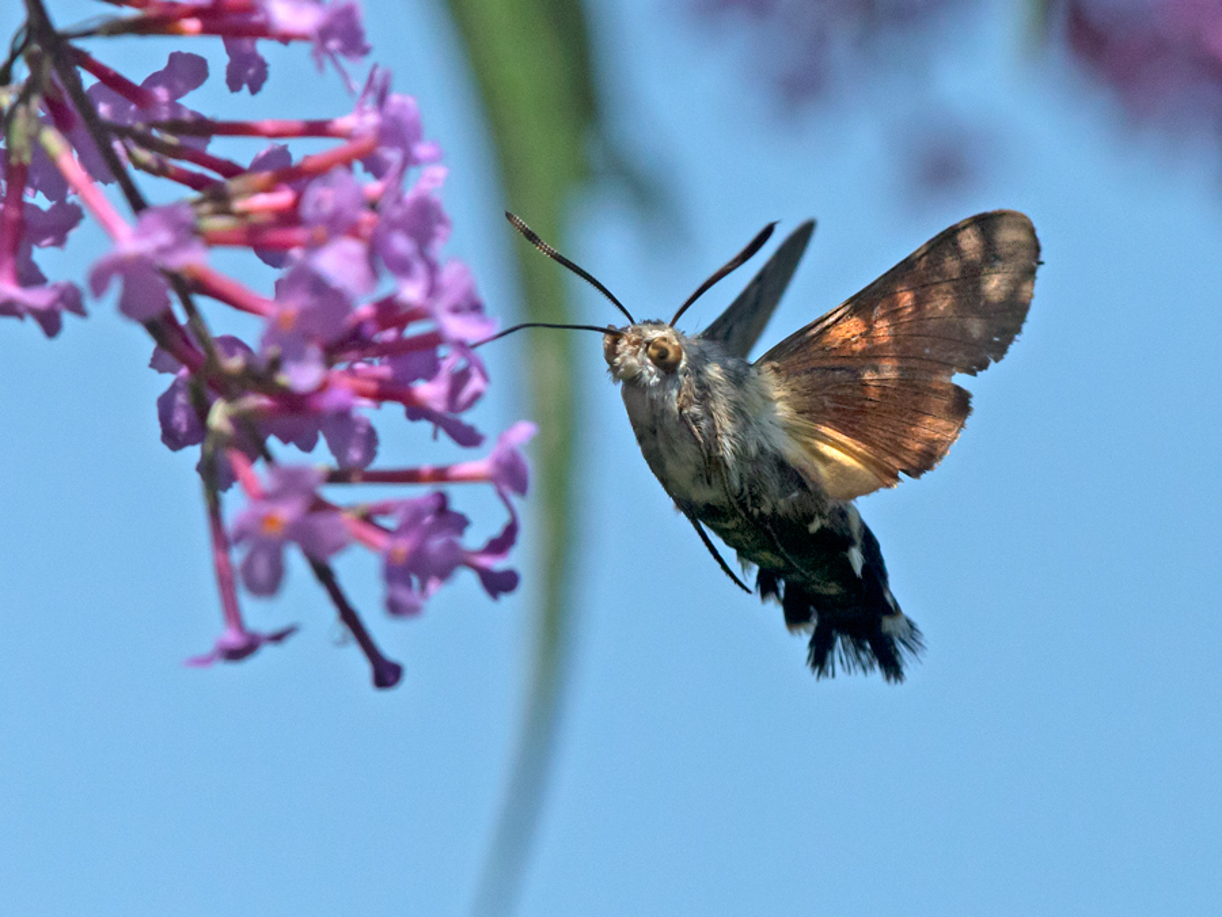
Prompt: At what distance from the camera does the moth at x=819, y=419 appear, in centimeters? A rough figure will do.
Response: 18 cm

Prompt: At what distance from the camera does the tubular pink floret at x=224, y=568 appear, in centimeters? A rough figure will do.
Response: 15 cm

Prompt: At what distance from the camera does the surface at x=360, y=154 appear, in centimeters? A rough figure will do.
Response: 16 cm

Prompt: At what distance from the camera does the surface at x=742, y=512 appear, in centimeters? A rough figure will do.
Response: 18 cm

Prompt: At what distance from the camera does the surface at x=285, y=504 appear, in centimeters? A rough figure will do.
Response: 14 cm

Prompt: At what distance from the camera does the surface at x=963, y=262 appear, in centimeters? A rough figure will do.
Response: 18 cm

